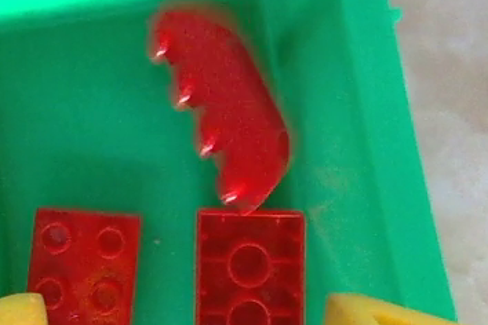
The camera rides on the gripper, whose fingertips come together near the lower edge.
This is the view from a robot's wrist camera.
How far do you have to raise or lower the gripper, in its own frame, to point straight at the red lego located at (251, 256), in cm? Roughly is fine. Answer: down by 3cm
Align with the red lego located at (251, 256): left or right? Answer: right
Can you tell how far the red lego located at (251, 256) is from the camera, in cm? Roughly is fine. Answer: 16cm
